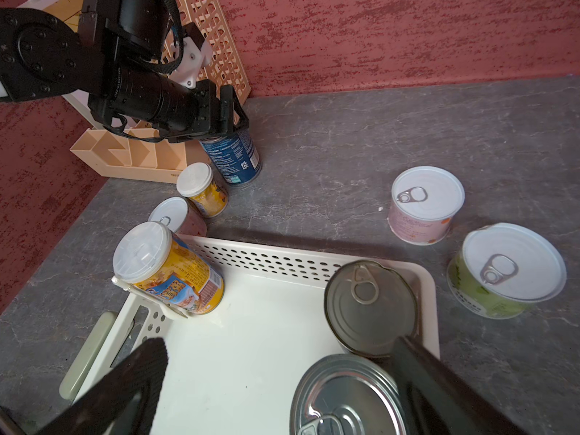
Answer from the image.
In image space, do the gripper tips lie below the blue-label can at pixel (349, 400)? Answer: no
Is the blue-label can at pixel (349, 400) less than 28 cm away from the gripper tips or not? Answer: yes
